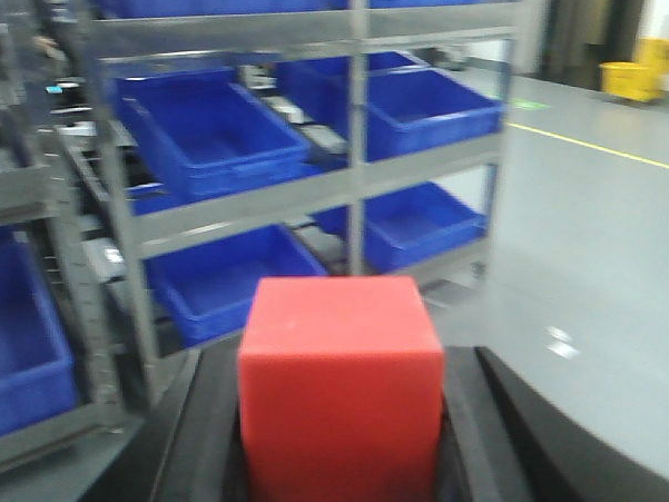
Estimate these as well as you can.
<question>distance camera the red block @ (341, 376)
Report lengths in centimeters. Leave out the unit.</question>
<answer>8.5</answer>
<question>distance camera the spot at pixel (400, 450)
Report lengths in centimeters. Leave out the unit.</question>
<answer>9.2</answer>
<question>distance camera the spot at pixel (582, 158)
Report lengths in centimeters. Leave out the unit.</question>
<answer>339.0</answer>
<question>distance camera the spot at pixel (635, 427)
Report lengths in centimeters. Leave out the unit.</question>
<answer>146.9</answer>
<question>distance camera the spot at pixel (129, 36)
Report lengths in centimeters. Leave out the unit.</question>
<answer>105.7</answer>
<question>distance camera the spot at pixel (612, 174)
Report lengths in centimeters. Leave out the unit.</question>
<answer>313.5</answer>
